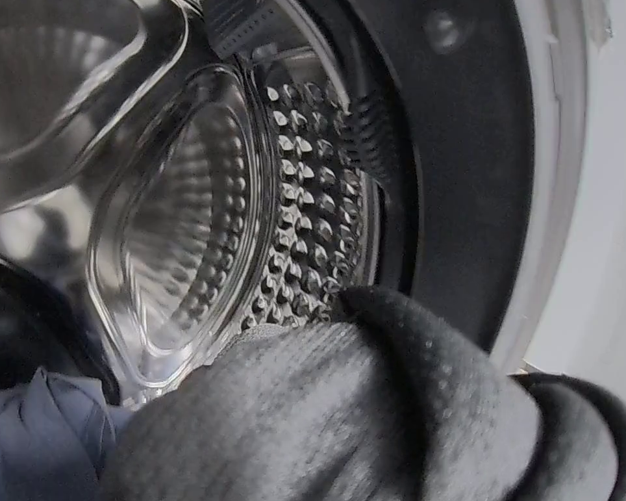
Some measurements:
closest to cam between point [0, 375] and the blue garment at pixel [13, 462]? The blue garment at pixel [13, 462]
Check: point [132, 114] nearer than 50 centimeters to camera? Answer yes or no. Yes
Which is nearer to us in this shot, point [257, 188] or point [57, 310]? Point [57, 310]
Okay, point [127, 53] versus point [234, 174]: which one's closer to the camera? Point [127, 53]
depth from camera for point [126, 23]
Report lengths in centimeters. ~23.6 centimeters
